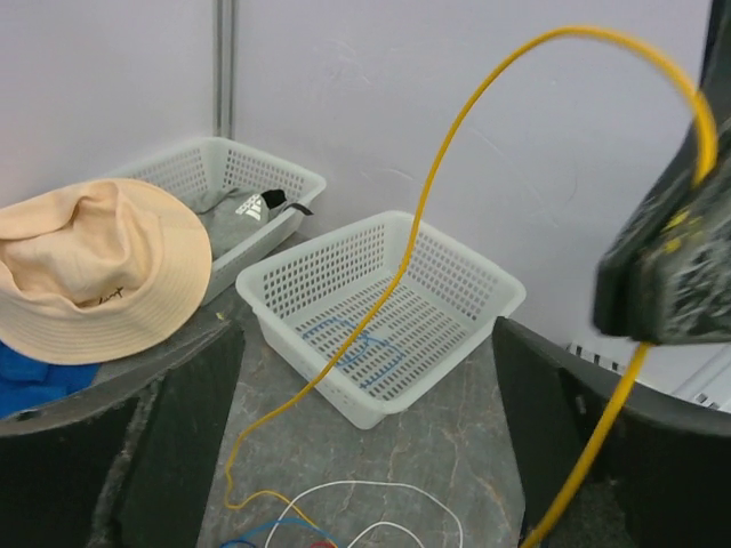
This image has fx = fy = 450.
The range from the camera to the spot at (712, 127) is 8.9 centimetres.
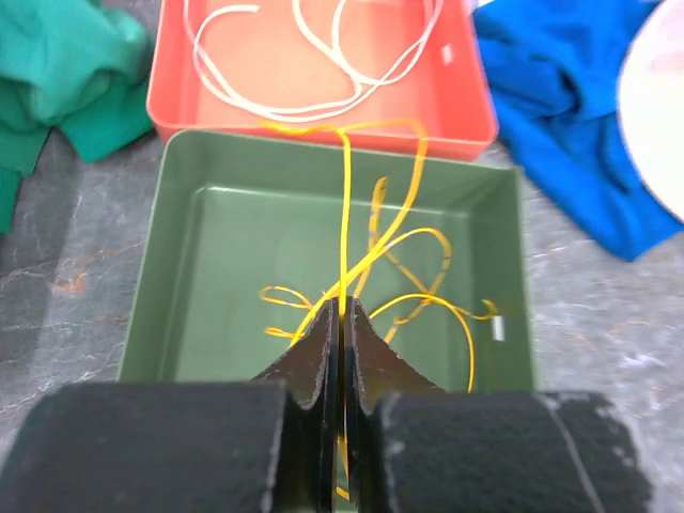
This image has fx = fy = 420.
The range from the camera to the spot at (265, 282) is 26.1 centimetres.
